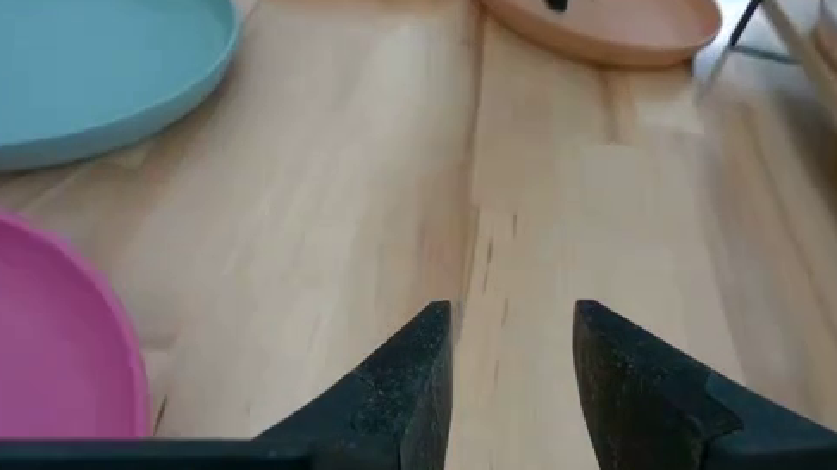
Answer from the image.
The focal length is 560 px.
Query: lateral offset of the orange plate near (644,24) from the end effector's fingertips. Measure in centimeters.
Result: 11.7 centimetres to the right
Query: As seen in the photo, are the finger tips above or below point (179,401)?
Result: Above
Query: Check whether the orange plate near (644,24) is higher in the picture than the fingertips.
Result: Yes
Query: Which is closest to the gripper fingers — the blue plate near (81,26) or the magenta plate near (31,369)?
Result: The magenta plate
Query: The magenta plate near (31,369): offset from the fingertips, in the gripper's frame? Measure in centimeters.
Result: 13.5 centimetres to the left / 3.8 centimetres down / 3.8 centimetres forward
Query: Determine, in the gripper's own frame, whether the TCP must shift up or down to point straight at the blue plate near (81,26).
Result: Up
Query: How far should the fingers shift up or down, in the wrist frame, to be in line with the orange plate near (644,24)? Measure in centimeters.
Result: 5.0 centimetres up
